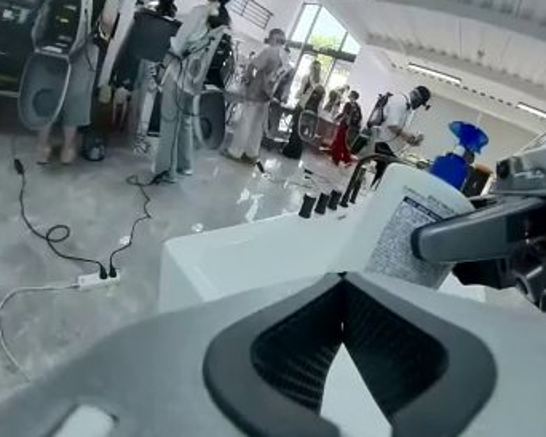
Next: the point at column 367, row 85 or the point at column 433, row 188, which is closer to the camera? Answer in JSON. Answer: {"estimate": "point at column 433, row 188"}
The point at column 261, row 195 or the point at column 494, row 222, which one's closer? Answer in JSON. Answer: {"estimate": "point at column 494, row 222"}
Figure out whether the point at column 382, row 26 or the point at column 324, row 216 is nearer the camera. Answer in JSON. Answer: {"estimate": "point at column 324, row 216"}
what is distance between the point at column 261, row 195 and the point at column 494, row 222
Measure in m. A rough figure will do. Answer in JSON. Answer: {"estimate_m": 2.3}
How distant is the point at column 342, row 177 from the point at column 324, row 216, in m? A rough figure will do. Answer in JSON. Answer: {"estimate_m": 2.9}
